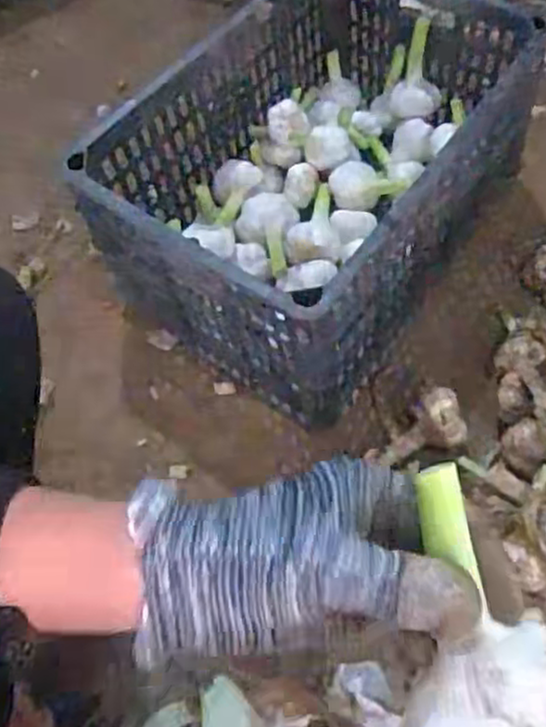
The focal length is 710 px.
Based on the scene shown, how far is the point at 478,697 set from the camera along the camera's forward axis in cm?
25.9

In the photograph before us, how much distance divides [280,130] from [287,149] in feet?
0.08

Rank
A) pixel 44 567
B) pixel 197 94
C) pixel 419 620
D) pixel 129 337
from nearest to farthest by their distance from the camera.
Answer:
1. pixel 419 620
2. pixel 44 567
3. pixel 197 94
4. pixel 129 337

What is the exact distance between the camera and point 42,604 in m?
0.31

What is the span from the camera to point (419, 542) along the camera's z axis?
28.8 centimetres

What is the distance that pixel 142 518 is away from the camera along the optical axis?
0.956ft

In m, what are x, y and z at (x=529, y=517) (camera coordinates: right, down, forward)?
(0.211, 0.123, 0.600)

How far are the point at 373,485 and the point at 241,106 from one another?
635mm

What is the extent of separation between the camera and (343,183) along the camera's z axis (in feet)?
2.62

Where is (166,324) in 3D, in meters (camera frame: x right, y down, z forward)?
(-0.116, -0.047, 0.797)

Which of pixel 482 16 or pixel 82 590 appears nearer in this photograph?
pixel 82 590

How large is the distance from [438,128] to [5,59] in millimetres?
826

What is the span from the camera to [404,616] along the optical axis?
0.889 ft

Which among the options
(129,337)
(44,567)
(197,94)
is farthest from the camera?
(129,337)

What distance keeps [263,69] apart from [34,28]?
1.878 ft

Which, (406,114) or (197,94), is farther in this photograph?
(406,114)

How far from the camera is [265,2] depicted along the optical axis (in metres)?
0.77

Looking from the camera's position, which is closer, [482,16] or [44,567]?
[44,567]

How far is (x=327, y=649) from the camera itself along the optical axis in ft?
2.12

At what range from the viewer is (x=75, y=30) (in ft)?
3.97

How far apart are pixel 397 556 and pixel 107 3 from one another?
123.7 cm

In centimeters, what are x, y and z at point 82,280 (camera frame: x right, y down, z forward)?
(-24.2, -11.0, 92.4)

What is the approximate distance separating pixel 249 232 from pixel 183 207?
0.09 metres
